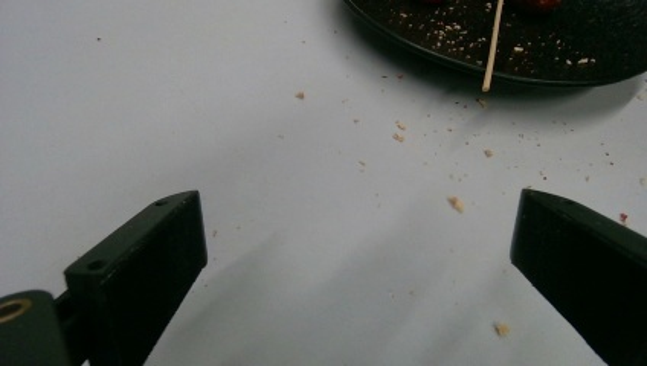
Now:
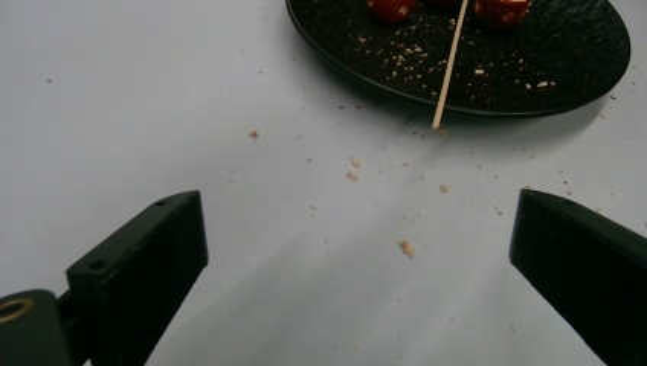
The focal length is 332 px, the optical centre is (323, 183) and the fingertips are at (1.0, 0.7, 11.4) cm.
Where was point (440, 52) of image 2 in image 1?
[479, 30]
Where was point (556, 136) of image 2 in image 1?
[594, 113]
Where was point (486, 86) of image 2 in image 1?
[526, 61]
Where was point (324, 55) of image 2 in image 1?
[371, 22]
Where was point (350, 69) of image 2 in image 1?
[398, 36]
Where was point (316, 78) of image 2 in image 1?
[358, 50]
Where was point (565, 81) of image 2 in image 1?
[604, 59]
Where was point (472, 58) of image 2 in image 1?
[510, 38]
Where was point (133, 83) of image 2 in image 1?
[179, 45]
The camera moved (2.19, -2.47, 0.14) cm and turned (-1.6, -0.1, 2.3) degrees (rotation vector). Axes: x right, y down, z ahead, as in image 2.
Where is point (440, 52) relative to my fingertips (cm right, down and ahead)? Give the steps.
Same point in image 1: (479, 30)
Lens distortion: small
Corrected for the turn = (479, 30) rotated by (1.6, 0.1, -2.3) degrees = (475, 12)
Disparity in y = 12 - 52 = -40 px
Pixels from centre = 12 - 183 = -171 px
Depth = (focal length * move down - pixels from centre * move ahead) / disparity = (332 * (-2.47) - (-171) * 0.14) / (-40) = (-820.04 - (-23.94)) / (-40) = -796.1 / (-40) = 19.9 cm
Right of the camera = (x - centre x) * depth / focal length = (440 - 323) * 19.9 / 332 = 7.0 cm
Down from the camera = (y - centre y) * depth / focal length = (52 - 183) * 19.9 / 332 = -7.9 cm
Offset = (right, down, depth) - fingertips = (7.0, -7.9, 19.9) - (1.0, 0.7, 11.4) = (6.0, -8.6, 8.5) cm
Between the fingers? no
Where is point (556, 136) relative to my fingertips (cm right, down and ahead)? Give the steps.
Same point in image 1: (594, 113)
Lens distortion: small
Corrected for the turn = (594, 113) rotated by (1.6, 0.1, -2.3) degrees = (594, 92)
Disparity in y = 92 - 136 = -44 px
Pixels from centre = 92 - 183 = -91 px
Depth = (focal length * move down - pixels from centre * move ahead) / disparity = (332 * (-2.47) - (-91) * 0.14) / (-44) = (-820.04 - (-12.74)) / (-44) = -807.3 / (-44) = 18.3 cm
Right of the camera = (x - centre x) * depth / focal length = (556 - 323) * 18.3 / 332 = 12.8 cm
Down from the camera = (y - centre y) * depth / focal length = (136 - 183) * 18.3 / 332 = -2.6 cm
Offset = (right, down, depth) - fingertips = (12.8, -2.6, 18.3) - (1.0, 0.7, 11.4) = (11.8, -3.3, 6.9) cm
Between the fingers? no
